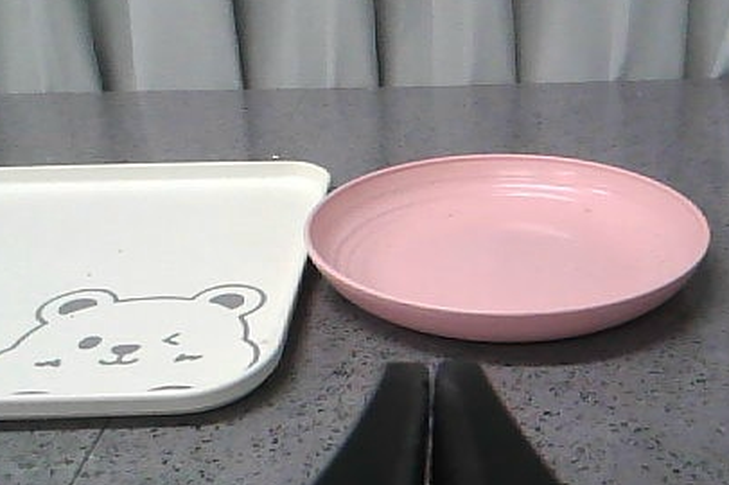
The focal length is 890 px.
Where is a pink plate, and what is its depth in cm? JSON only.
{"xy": [456, 246], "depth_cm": 46.0}
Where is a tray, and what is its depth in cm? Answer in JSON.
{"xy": [65, 288], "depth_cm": 43.2}
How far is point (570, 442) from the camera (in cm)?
31.9
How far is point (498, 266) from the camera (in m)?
0.440
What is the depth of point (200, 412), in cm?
34.1
